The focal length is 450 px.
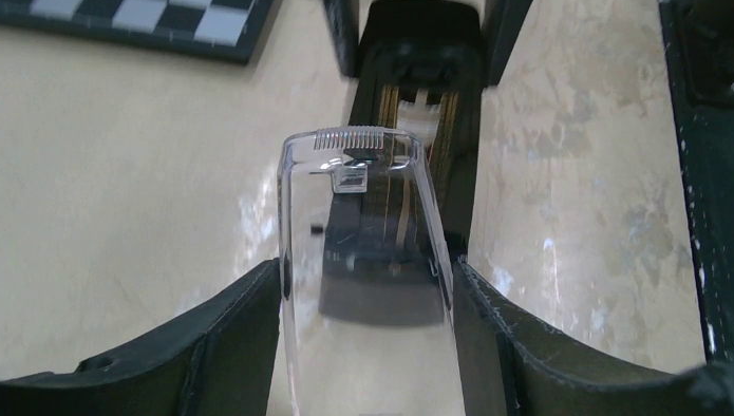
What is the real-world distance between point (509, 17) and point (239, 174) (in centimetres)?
25.6

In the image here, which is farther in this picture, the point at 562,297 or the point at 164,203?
the point at 164,203

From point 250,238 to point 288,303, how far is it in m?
0.20

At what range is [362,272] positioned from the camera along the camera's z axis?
132 mm

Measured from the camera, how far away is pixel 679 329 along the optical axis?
0.30 m

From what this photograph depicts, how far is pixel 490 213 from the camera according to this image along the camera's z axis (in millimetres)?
335

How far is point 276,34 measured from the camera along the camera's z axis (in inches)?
16.19

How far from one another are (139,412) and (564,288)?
0.30m

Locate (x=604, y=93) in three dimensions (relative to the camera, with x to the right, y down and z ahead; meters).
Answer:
(0.210, -0.101, 0.387)

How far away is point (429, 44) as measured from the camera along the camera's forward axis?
14.6 centimetres

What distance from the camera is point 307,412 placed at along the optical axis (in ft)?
0.48

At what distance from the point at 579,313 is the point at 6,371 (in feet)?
1.20

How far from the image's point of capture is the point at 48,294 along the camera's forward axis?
0.31 metres

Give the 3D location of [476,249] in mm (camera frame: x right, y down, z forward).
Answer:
(79, 30, 323)

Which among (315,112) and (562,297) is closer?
(562,297)

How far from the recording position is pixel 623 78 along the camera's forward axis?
39.4 centimetres
